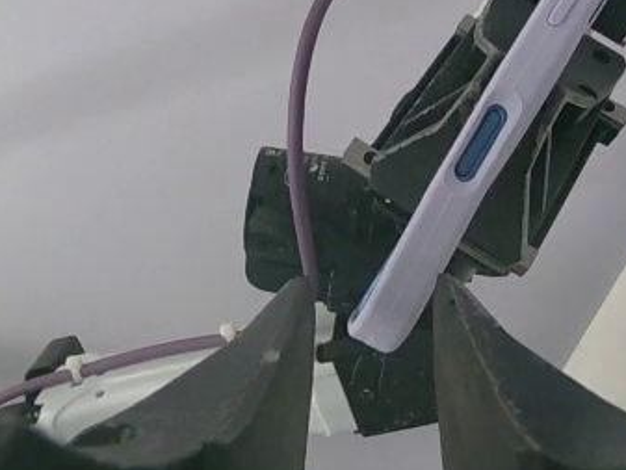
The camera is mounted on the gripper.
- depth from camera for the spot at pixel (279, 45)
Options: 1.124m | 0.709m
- 0.709m
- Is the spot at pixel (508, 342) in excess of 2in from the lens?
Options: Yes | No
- Yes
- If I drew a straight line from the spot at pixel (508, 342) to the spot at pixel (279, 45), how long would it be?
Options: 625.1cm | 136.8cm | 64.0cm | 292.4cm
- 64.0cm
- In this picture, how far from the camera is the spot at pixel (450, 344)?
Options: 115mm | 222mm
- 115mm
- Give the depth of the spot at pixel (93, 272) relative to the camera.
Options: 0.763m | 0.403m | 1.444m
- 0.763m
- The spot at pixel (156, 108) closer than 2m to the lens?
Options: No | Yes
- Yes
